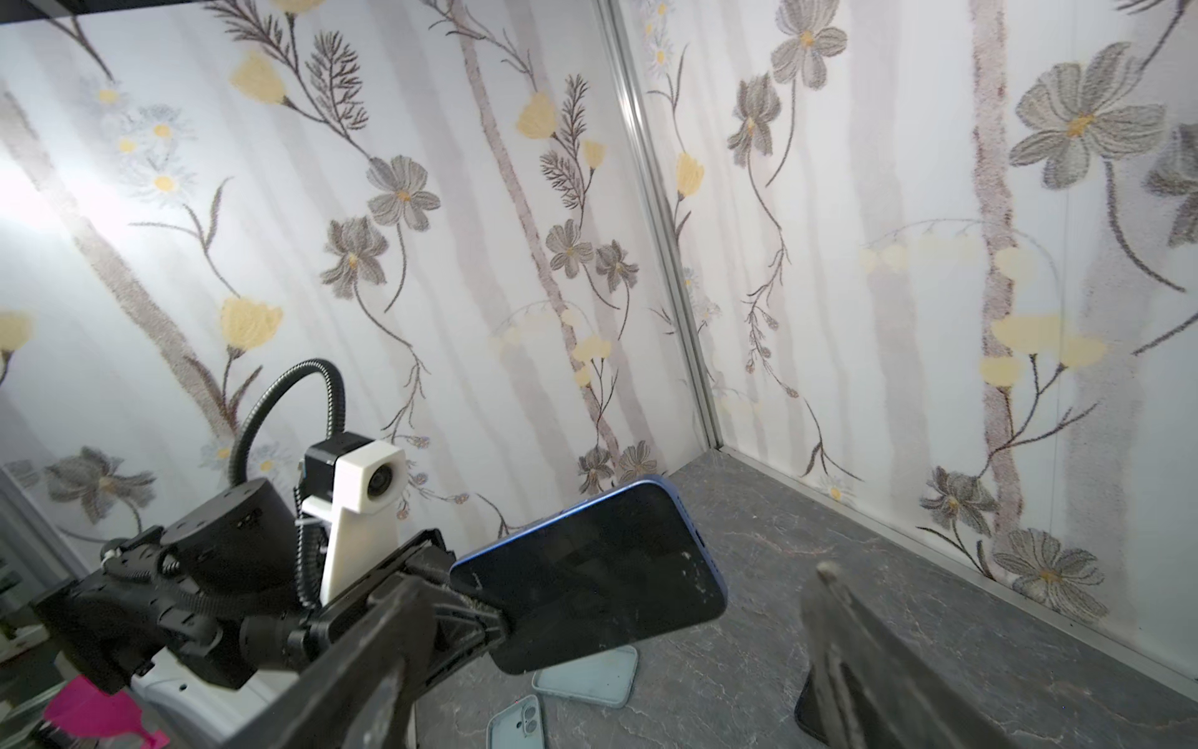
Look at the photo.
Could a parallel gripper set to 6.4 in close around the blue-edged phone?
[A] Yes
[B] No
[A]

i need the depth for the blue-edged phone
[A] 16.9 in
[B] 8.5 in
[B]

